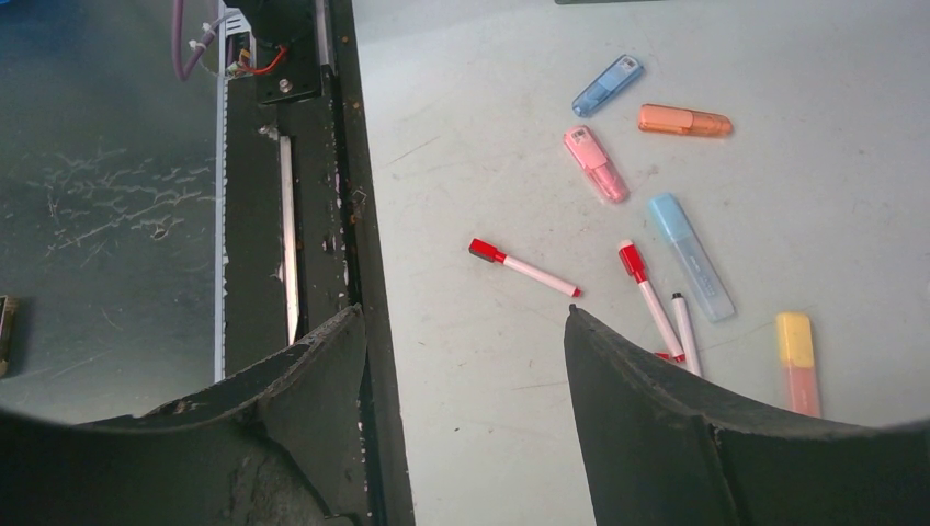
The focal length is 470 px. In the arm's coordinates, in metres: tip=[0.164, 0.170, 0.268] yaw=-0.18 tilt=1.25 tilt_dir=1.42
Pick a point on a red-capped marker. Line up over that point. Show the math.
Red-capped marker: at (631, 258)
Where the gripper would land: (495, 392)
Error right in the image: about 0.120 m
Error up in the image: about 0.109 m
Image right, in the arm's axes = (cos(yaw), sin(yaw)) = (cos(-0.18), sin(-0.18)) = (0.984, -0.179)
Image up, in the arm's axes = (-sin(yaw), cos(yaw)) = (0.179, 0.984)
Move = error right * image right + error up * image up = 0.120 * (0.984, -0.179) + 0.109 * (0.179, 0.984) = (0.138, 0.086) m
Target = tip + move = (0.164, 0.170) + (0.138, 0.086) = (0.302, 0.256) m
Distance to move = sqrt(0.138^2 + 0.086^2) = 0.163 m
Lined up already (within 0.02 m)? 0.163 >= 0.02, so no
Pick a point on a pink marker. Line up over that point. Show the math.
Pink marker: at (483, 249)
Where the gripper would land: (495, 392)
Error right in the image: about -0.007 m
Error up in the image: about 0.123 m
Image right, in the arm's axes = (cos(yaw), sin(yaw)) = (cos(-0.18), sin(-0.18)) = (0.984, -0.179)
Image up, in the arm's axes = (-sin(yaw), cos(yaw)) = (0.179, 0.984)
Move = error right * image right + error up * image up = -0.007 * (0.984, -0.179) + 0.123 * (0.179, 0.984) = (0.015, 0.122) m
Target = tip + move = (0.164, 0.170) + (0.015, 0.122) = (0.179, 0.292) m
Distance to move = sqrt(0.015^2 + 0.122^2) = 0.123 m
Lined up already (within 0.02 m)? 0.123 >= 0.02, so no
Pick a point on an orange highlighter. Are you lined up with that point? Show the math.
Orange highlighter: at (664, 119)
Where the gripper would land: (495, 392)
Error right in the image: about 0.167 m
Error up in the image: about 0.247 m
Image right, in the arm's axes = (cos(yaw), sin(yaw)) = (cos(-0.18), sin(-0.18)) = (0.984, -0.179)
Image up, in the arm's axes = (-sin(yaw), cos(yaw)) = (0.179, 0.984)
Move = error right * image right + error up * image up = 0.167 * (0.984, -0.179) + 0.247 * (0.179, 0.984) = (0.209, 0.213) m
Target = tip + move = (0.164, 0.170) + (0.209, 0.213) = (0.373, 0.383) m
Distance to move = sqrt(0.209^2 + 0.213^2) = 0.298 m
Lined up (within 0.02 m)? 0.298 >= 0.02, so no
